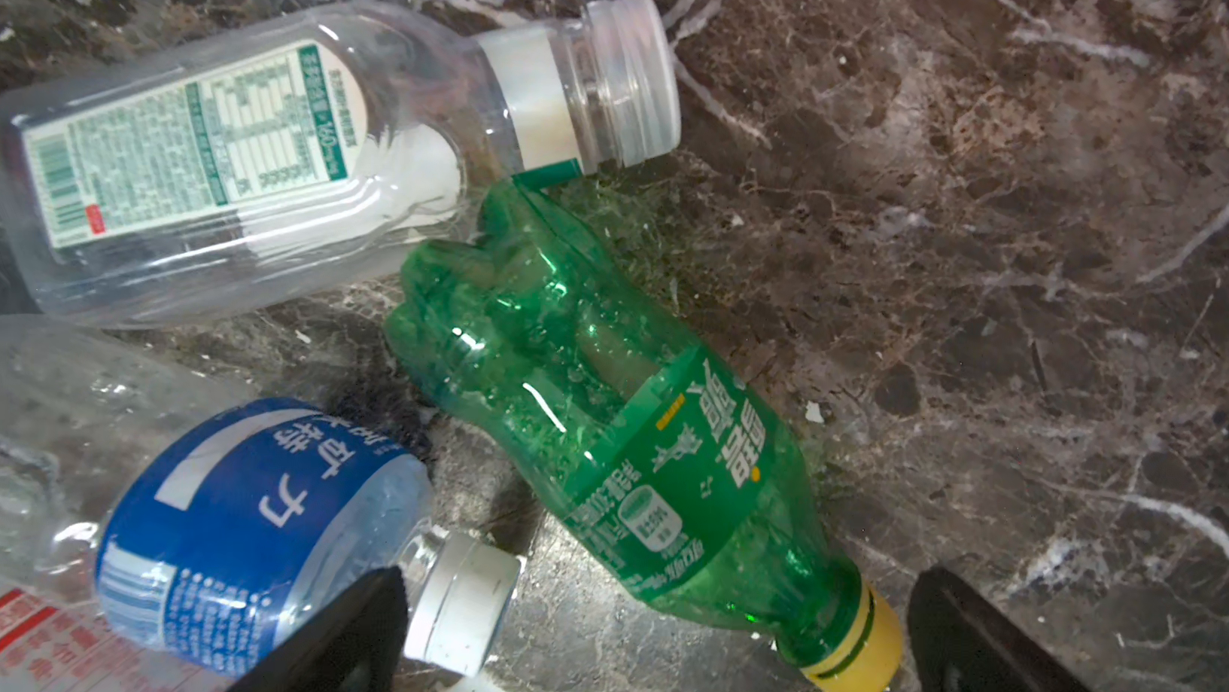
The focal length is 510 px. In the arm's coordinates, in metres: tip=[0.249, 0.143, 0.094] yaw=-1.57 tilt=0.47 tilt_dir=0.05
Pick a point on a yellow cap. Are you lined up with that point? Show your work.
Yellow cap: at (861, 653)
Going straight down, the gripper lands at: (651, 544)
Gap right in the picture ~ 0.056 m
Gap up in the picture ~ -0.035 m
Picture right, in the arm's axes = (cos(yaw), sin(yaw)) = (cos(-1.57), sin(-1.57)) = (0.001, -1.000)
Picture up, in the arm's axes = (-sin(yaw), cos(yaw)) = (1.000, 0.001)
Move = gap right * picture right + gap up * picture up = 0.056 * (0.001, -1.000) + (-0.035) * (1.000, 0.001) = (-0.035, -0.056) m
Goal = tip + move = (0.249, 0.143) + (-0.035, -0.056) = (0.214, 0.087) m
Length of the move = sqrt((-0.035)**2 + (-0.056)**2) = 0.066 m
Lined up (within 0.02 m)? 0.066 >= 0.02, so no
